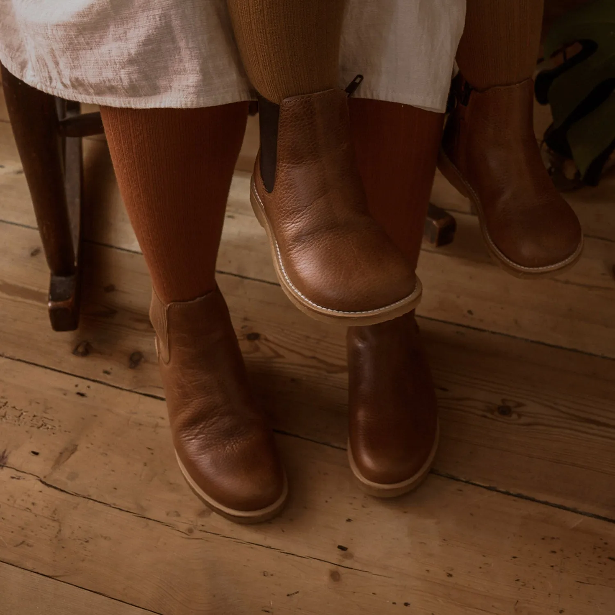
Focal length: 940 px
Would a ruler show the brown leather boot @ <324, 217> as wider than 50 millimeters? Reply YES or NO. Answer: YES
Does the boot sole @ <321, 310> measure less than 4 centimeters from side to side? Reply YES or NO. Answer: NO
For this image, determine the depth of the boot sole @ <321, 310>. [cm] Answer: approximately 62.4 centimeters
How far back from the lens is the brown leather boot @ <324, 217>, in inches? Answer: approximately 24.7 inches
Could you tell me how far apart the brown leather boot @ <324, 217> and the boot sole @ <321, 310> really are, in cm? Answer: approximately 6.2 centimeters
